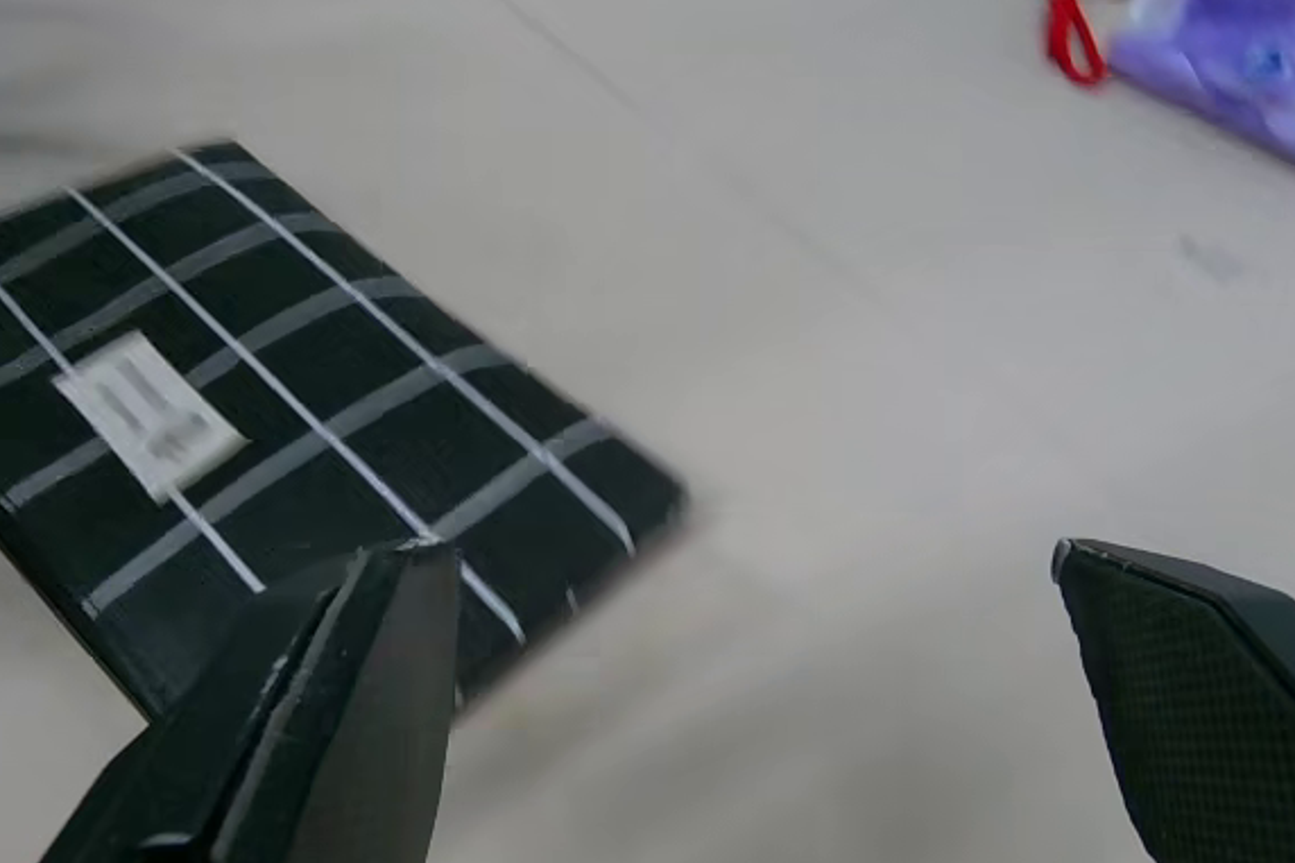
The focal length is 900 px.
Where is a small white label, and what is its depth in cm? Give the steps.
Location: (146, 413)
Edge pixels: (109, 447), (186, 380)
Apparent size = √((186 − 109)² + (447 − 380)²) = 102 px
Real size ≈ 2.6 cm
Depth = focal length × real size / apparent size = 900 × 2.6 / 102 = 22.9 cm
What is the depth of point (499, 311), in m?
0.28
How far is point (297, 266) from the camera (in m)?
0.27
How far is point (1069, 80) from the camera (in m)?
0.44
